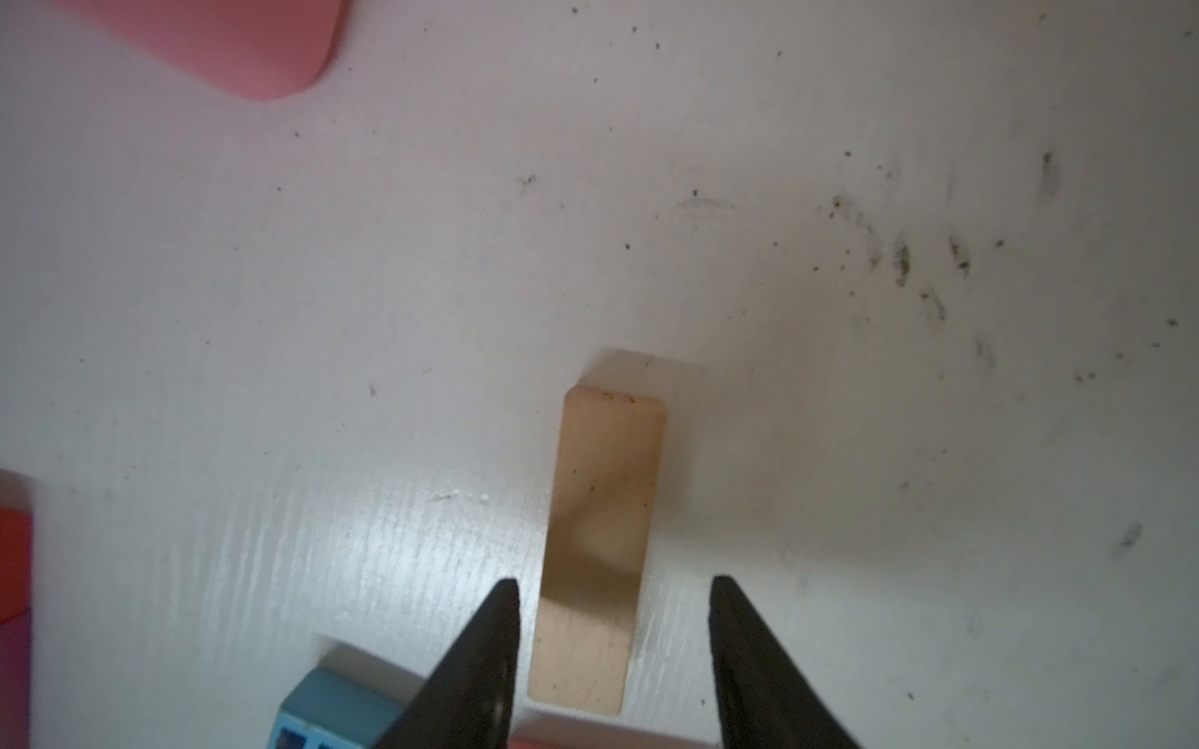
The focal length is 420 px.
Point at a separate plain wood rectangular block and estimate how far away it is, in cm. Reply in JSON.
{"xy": [614, 427], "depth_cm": 10.0}
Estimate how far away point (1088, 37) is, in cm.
11.0
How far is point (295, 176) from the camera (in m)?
0.114
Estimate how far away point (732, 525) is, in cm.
12.4
